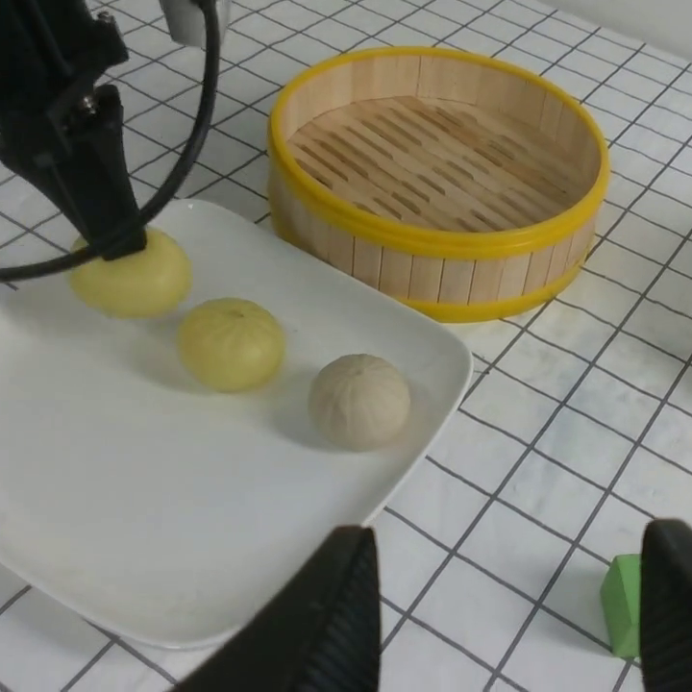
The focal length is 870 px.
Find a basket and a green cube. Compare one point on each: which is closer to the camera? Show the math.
Basket: at (439, 155), depth ≈ 61.2 cm
Green cube: at (623, 580), depth ≈ 38.6 cm
Compare the depths: 38.6 < 61.2
Closer to the camera: green cube
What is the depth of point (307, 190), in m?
0.516
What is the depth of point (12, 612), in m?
0.381
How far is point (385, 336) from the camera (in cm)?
50.7
